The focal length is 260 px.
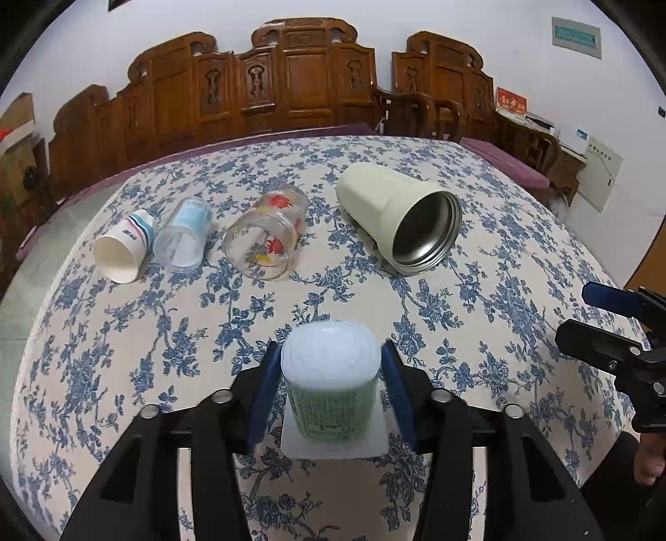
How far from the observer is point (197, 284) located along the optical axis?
24.1 cm

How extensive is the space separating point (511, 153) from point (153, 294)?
1.694 meters

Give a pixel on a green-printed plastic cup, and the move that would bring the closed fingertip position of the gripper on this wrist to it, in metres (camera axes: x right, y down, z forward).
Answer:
(330, 395), offset (-0.001, 0.012, -0.031)

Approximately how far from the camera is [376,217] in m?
0.226

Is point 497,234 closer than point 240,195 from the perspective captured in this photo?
Yes

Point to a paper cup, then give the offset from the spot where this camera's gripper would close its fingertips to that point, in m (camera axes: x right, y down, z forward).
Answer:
[123, 250], offset (-0.239, -0.072, 0.088)

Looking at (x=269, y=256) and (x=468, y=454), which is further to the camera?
(x=269, y=256)

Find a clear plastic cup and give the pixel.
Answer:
(183,237)

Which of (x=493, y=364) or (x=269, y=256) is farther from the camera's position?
(x=269, y=256)

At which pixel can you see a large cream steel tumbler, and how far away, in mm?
(400, 217), 197 mm

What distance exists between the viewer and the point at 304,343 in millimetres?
112

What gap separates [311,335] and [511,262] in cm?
29.0

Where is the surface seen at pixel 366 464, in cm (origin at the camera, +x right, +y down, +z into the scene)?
(2.2, 11.8, 13.5)

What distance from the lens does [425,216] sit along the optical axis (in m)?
0.264

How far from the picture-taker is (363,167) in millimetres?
274

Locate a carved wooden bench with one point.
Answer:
(291, 83)

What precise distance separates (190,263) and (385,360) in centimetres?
23.4

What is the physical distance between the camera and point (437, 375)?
179 mm

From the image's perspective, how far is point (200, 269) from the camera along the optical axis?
25.7cm

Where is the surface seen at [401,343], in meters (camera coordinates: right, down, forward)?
(0.056, 0.049, 0.200)

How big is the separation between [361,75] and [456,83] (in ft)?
1.905

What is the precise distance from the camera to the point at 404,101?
2.501ft
